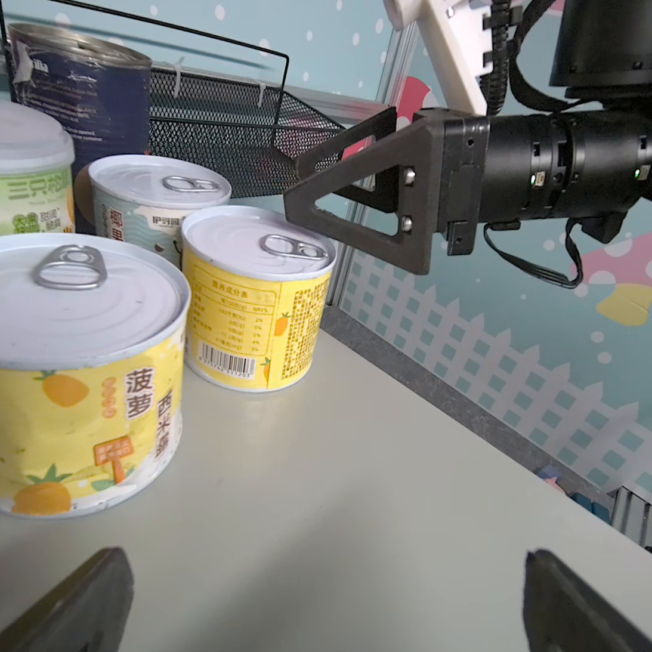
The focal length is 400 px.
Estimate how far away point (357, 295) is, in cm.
105.1
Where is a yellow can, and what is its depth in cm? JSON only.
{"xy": [48, 319], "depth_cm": 11.5}
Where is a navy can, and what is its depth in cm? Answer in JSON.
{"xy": [79, 78], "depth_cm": 21.9}
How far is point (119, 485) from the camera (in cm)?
13.7
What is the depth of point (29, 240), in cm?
14.4
